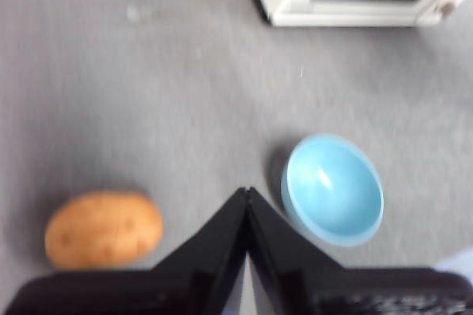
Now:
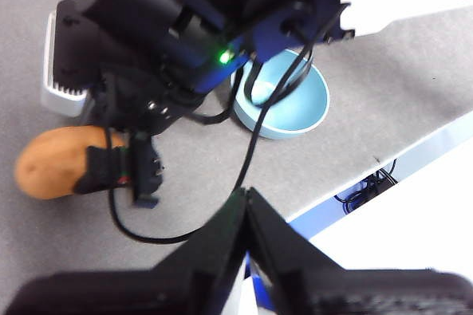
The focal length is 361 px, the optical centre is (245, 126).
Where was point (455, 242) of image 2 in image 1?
out of view
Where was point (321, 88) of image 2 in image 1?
[375, 190]
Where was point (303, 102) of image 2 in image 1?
[351, 199]
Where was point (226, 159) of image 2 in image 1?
hidden
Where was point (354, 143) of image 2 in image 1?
[395, 250]
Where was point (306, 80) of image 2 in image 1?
[359, 176]
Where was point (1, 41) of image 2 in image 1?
[62, 82]
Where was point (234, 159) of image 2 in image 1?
hidden
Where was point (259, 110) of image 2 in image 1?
[306, 200]
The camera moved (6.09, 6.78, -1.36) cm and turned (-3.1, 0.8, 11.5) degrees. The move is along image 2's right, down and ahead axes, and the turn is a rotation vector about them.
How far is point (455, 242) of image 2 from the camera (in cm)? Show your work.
Match in image 1: out of view, so can't triangulate
Estimated depth ≈ 44.3 cm
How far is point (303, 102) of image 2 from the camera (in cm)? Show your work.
Match in image 1: (351, 199)
Lens distortion: small
Without the rotation = (351, 199) rotated by (3.1, -0.8, -11.5) degrees = (355, 157)
Disparity in y = 157 − 102 = 55 px
Pixels from centre = 157 − 126 = 31 px
Depth = (focal length × move down − pixels from centre × move ahead) ÷ disparity = (361 × 6.78 − 31 × (-1.36)) ÷ 55 = (2447.58 − (-42.16)) ÷ 55 = 2489.74 ÷ 55 = 45.3 cm
